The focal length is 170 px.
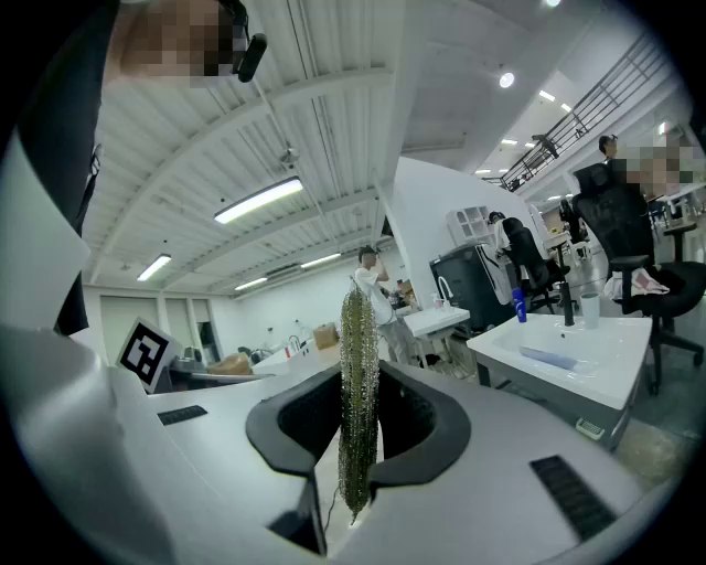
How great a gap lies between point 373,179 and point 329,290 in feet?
10.045

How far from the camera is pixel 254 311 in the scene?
14.093ft

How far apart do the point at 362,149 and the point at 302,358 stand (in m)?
3.457

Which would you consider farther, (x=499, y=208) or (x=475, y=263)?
(x=499, y=208)

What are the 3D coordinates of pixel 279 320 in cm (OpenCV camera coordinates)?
(-232.6, 110.9, 433.1)

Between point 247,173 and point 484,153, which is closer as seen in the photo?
point 247,173

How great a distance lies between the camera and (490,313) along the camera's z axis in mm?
1521

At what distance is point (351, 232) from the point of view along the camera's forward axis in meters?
4.255

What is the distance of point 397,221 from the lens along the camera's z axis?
214.6 cm

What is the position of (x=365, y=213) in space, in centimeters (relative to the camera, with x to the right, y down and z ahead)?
(7.1, -146.7, 345.3)

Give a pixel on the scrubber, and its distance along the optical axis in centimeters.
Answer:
(359, 387), 7.7 centimeters

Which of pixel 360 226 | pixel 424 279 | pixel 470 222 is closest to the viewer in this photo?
pixel 424 279

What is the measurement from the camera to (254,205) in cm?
167.5

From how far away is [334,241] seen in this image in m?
4.056

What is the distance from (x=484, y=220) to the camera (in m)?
2.746

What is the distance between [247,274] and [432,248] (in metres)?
4.613

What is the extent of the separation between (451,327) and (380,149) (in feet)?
6.707

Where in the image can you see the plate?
[549,355]

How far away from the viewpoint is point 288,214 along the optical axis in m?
2.613
